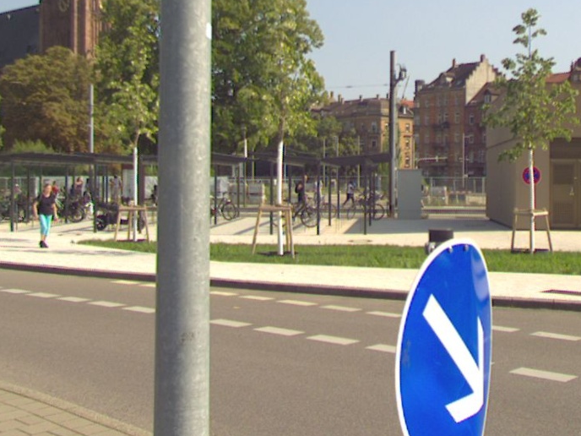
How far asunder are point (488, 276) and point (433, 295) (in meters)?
3.10

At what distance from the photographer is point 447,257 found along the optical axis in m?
15.5

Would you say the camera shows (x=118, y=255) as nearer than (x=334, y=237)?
Yes

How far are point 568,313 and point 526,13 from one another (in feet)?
35.9

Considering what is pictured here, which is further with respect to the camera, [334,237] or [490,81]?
[334,237]

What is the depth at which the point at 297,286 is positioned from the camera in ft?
39.0

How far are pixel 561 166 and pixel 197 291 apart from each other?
57.5ft

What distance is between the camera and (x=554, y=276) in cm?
1400

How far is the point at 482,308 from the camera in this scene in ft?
34.4

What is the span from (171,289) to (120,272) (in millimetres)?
1741

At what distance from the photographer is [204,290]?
1212 centimetres

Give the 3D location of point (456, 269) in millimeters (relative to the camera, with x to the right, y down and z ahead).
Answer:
(3039, 911, 15342)

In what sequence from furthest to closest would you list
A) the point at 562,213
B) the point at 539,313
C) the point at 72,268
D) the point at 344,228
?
the point at 344,228 → the point at 562,213 → the point at 72,268 → the point at 539,313

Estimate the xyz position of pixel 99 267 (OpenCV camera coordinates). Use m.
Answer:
(-3.31, 0.83, 14.89)

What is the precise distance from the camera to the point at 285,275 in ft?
44.9

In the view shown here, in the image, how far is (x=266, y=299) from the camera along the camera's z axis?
11006 mm

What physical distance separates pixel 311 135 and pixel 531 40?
5.73 m

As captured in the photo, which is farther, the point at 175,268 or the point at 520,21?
the point at 520,21

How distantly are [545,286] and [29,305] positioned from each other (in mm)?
7056

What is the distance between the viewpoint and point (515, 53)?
19356mm

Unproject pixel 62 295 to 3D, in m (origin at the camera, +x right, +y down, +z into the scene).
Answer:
(-3.04, 1.00, 11.52)

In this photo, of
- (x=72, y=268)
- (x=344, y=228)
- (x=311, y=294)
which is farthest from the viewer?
(x=344, y=228)

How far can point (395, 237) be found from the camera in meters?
26.0
